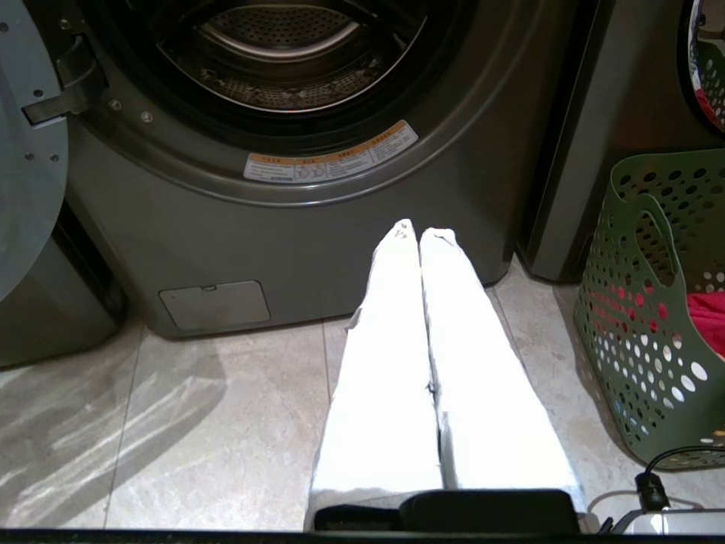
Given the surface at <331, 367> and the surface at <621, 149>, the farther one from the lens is the surface at <331, 367>.
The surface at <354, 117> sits 678 millimetres from the camera.
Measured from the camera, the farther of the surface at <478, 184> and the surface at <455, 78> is the surface at <478, 184>.
